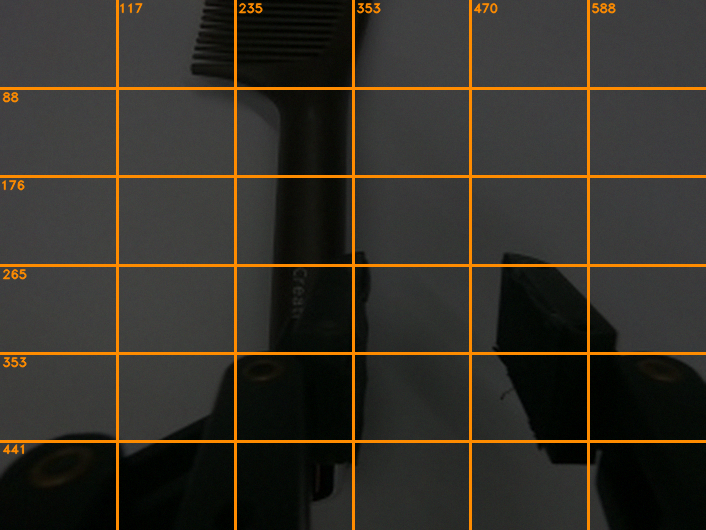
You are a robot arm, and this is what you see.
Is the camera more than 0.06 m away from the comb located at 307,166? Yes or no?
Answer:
yes
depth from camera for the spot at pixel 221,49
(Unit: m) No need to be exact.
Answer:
about 0.14 m
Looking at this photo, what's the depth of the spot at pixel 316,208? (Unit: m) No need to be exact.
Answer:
about 0.12 m
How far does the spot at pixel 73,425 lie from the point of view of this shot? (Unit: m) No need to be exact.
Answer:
about 0.13 m
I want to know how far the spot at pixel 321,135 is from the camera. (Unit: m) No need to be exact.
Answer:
about 0.13 m
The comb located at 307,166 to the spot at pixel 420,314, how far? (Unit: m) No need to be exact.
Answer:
about 0.05 m
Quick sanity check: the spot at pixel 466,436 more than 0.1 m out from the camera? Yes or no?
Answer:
yes
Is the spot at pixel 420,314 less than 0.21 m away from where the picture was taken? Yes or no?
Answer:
yes
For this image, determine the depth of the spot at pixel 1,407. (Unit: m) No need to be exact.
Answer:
about 0.13 m
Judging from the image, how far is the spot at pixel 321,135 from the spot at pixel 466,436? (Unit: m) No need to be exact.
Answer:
about 0.09 m
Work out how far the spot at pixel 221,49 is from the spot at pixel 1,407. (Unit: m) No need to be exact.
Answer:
about 0.11 m
